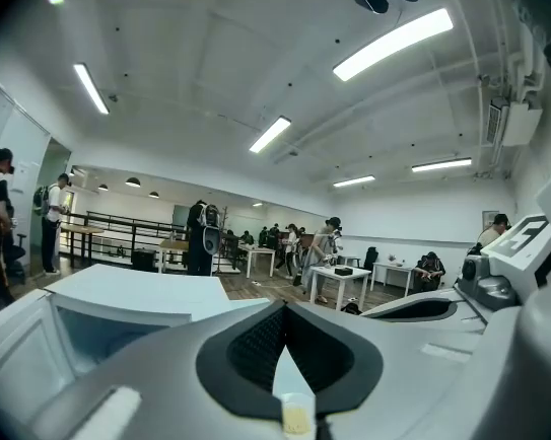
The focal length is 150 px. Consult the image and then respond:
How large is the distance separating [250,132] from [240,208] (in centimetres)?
255.3

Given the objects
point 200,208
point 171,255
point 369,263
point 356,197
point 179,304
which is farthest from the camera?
point 356,197

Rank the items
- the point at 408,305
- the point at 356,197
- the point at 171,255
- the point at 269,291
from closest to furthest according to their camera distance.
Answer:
the point at 408,305 → the point at 269,291 → the point at 171,255 → the point at 356,197

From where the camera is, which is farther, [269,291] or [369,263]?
[369,263]

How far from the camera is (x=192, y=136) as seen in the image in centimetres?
335.9

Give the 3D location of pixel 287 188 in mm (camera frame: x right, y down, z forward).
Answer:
(389, -1043, 4903)

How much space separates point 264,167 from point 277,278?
3.19 m

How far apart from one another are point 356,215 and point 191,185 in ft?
16.96

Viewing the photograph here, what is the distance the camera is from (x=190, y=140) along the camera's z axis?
3.35 m

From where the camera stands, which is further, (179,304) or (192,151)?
(192,151)

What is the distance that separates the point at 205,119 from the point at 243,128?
3.048ft

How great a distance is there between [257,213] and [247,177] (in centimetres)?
162.0

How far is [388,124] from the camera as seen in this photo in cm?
220.9

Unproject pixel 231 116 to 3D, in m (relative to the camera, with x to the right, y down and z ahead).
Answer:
(-0.984, -2.305, 2.997)

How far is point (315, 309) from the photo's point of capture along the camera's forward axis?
0.287 feet

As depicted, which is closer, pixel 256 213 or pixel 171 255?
pixel 171 255

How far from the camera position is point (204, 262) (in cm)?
235.0

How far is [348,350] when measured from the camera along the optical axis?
0.04m

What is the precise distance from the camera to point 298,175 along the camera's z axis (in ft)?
16.66

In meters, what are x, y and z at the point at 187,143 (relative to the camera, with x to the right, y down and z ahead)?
(-2.193, -1.902, 3.328)

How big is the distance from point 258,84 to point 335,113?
1.48 m

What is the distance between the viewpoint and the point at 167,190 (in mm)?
4098

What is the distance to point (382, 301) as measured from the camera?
258.6cm
